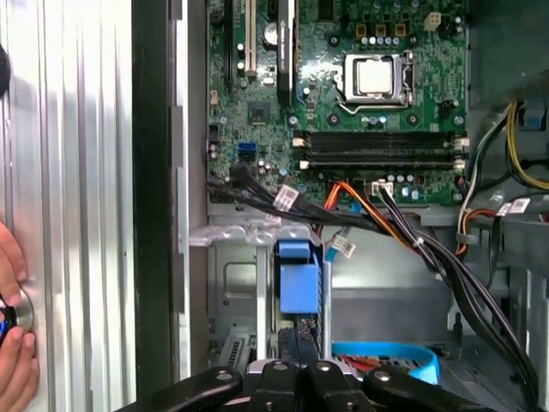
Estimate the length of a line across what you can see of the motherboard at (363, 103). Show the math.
Actual size ≈ 24.3 cm
Opposite edges: (209, 103), (465, 103)
Size in the image = 465 - 209 = 256 px
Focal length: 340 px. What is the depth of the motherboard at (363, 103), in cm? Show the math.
Distance = focal length · actual size / size in the image = 340 · 24.3 / 256 = 32.3 cm
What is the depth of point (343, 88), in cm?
31.9
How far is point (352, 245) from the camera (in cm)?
28.3
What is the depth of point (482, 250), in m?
0.285
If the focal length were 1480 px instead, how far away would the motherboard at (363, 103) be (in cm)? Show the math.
Distance = focal length · actual size / size in the image = 1480 · 24.3 / 256 = 140.5 cm
